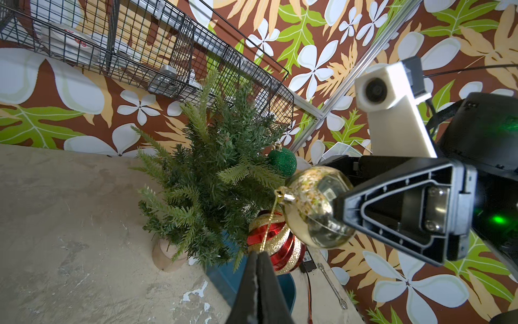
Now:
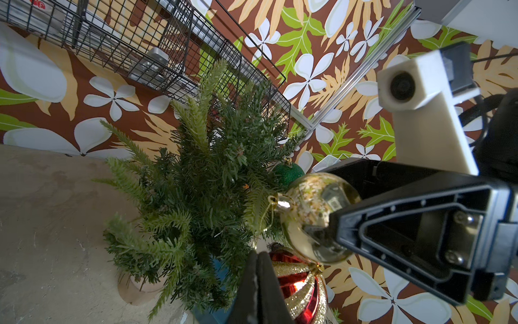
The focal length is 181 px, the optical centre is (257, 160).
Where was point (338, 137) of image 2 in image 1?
[349, 124]
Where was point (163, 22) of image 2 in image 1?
[173, 38]
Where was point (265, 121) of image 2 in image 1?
[245, 114]
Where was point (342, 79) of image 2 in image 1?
[351, 65]
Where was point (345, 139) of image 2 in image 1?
[356, 125]
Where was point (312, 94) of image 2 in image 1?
[319, 83]
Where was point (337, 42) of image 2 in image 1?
[341, 29]
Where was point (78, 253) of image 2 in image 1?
[122, 231]
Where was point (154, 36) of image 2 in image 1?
[166, 51]
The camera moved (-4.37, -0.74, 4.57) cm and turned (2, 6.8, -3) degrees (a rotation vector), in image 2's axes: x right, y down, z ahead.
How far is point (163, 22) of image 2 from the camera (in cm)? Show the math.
Match in image 1: (173, 38)
Lens distortion: small, but non-square pixels can throw off triangulation
Depth by eye ≈ 34.4 cm
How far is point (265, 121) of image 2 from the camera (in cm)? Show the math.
Match in image 1: (245, 114)
Lens distortion: small
Corrected for the turn = (245, 114) rotated by (-2, -6.8, 3) degrees = (226, 119)
Shift in x = 226 − 265 = -39 px
Pixels from centre = 226 − 257 = -31 px
Depth = (focal length × move right − pixels from centre × move ahead) ÷ shift = (181 × (-4.37) − (-31) × 4.57) ÷ (-39) = (-790.97 − (-141.67)) ÷ (-39) = -649.3 ÷ (-39) = 16.6 cm
